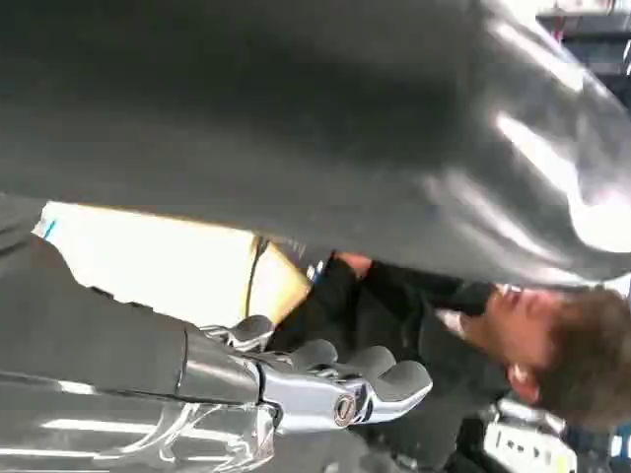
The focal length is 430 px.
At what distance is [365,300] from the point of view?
772 millimetres

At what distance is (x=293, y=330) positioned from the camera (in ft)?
2.248

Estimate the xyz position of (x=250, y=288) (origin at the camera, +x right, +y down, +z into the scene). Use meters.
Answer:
(-0.092, 0.074, 0.613)

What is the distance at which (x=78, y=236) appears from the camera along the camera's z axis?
0.395 m

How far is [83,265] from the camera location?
404 mm

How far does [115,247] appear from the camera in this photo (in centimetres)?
42.8

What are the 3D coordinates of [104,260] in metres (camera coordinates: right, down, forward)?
(-0.207, 0.024, 0.420)

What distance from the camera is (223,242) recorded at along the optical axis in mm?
553

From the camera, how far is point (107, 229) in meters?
0.419

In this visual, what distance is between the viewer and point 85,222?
1.311 ft

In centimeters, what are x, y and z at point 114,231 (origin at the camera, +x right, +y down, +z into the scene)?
(-19.9, -0.5, 42.5)

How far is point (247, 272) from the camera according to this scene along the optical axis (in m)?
0.602
